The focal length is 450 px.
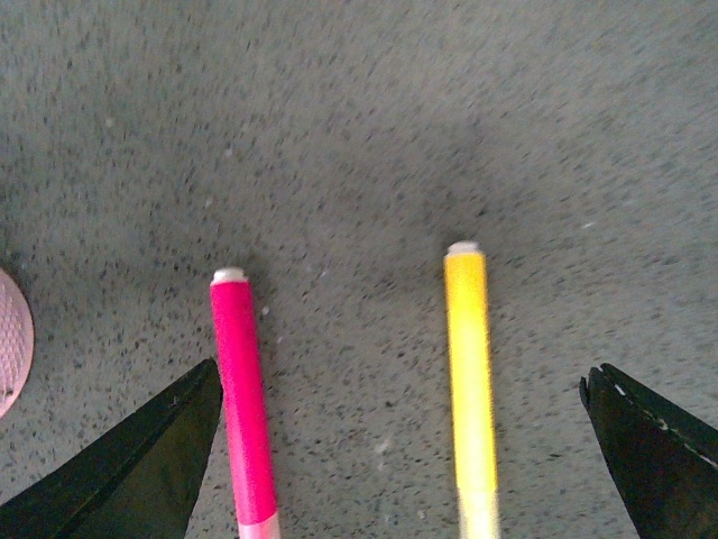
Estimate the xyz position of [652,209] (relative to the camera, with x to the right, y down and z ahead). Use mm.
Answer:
(133, -30, 201)

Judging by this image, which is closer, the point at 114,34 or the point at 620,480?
the point at 620,480

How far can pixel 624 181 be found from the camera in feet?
0.665

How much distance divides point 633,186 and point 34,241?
268 millimetres

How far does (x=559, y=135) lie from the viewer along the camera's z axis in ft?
0.672

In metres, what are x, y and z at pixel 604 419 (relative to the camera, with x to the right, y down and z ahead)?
(0.051, 0.030, 0.092)

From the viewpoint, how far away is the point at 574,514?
0.604 ft

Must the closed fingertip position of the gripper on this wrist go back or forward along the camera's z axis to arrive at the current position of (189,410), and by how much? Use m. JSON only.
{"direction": "back", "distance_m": 0.017}

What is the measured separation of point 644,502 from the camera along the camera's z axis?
0.081 meters

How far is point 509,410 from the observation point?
0.188 m

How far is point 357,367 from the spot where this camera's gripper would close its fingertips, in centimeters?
9.1

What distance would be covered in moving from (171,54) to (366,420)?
186mm

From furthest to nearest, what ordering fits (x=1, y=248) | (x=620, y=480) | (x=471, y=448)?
1. (x=1, y=248)
2. (x=471, y=448)
3. (x=620, y=480)

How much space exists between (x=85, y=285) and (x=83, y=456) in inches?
5.70

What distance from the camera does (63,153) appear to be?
0.197 m

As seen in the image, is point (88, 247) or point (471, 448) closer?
point (471, 448)

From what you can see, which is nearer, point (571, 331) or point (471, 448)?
point (471, 448)

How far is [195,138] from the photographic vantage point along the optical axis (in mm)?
199

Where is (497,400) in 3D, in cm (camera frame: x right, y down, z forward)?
(5.8, 5.3, 18.8)

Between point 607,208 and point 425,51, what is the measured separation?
0.111 metres

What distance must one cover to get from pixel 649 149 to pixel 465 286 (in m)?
0.115

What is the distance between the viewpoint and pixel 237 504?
171 millimetres

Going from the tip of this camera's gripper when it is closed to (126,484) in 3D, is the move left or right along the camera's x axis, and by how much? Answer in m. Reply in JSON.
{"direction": "left", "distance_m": 0.043}

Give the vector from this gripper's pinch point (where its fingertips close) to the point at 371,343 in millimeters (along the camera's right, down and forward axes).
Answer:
(-3, 6, 90)

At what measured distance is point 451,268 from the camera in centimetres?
18.1

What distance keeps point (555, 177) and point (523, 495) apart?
13.9 cm

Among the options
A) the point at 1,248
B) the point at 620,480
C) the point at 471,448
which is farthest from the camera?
the point at 1,248
